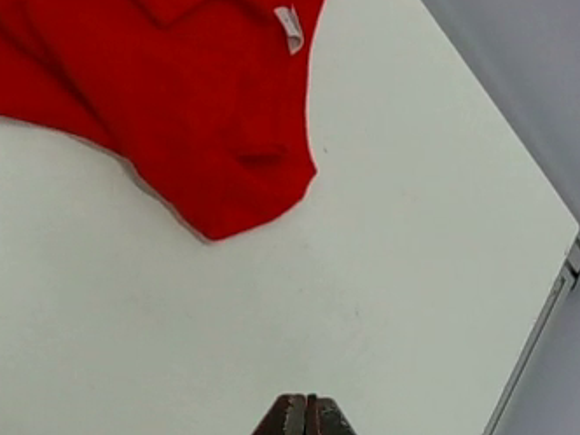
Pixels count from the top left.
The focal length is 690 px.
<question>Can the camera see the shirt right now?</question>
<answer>yes</answer>
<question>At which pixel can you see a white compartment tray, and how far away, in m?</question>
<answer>not in view</answer>
